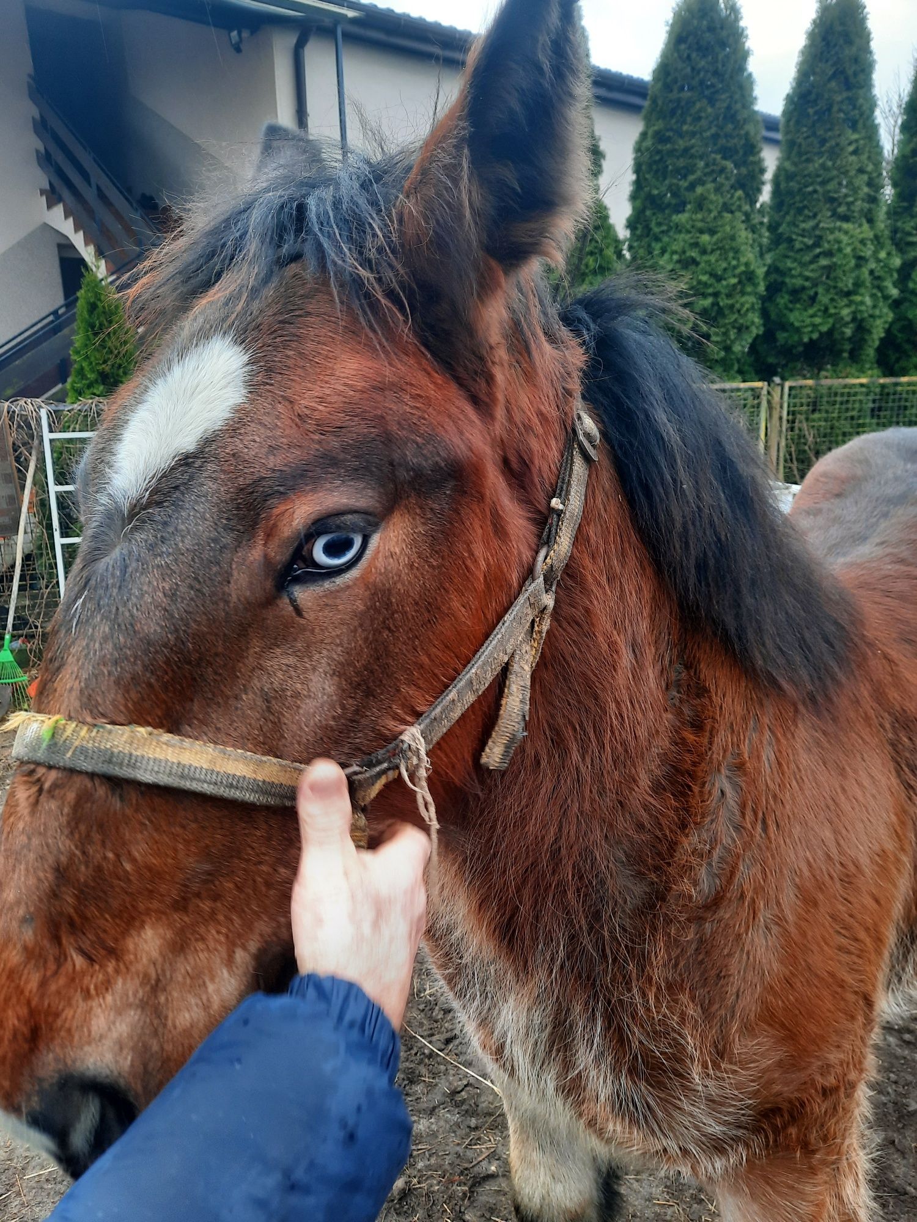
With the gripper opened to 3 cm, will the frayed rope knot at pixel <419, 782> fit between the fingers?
Yes
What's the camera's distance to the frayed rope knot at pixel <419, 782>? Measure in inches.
Roughly 32.9 in from the viewpoint.
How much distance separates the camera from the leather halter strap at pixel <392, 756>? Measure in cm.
81.9 cm, roughly.
